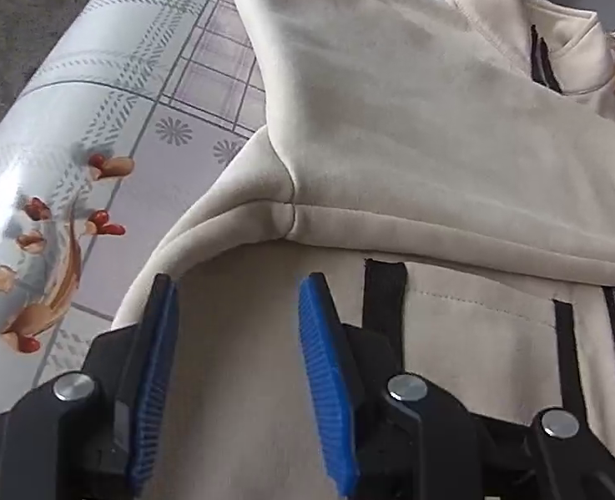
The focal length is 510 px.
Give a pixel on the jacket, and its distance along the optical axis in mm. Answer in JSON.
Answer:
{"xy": [440, 124], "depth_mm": 228}

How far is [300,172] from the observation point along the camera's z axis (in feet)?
0.559

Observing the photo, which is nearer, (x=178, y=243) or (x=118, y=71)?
(x=178, y=243)

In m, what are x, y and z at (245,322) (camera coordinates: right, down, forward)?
(-0.018, 0.022, 0.152)

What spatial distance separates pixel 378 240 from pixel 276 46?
0.096m

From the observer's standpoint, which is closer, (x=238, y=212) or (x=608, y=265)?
(x=238, y=212)

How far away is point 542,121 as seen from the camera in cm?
26.7

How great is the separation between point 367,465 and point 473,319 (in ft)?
0.404

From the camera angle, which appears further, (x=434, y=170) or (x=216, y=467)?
(x=434, y=170)

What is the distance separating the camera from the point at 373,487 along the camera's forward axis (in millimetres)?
71

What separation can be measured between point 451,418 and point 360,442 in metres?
0.015

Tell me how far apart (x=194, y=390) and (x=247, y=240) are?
0.049 metres

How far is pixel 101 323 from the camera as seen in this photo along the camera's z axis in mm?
139

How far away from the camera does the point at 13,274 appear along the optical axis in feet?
0.441

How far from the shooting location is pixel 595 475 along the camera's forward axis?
65mm

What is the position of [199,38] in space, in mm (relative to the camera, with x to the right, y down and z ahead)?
(-50, -98, 221)

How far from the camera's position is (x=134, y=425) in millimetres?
73

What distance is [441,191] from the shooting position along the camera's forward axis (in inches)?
7.78
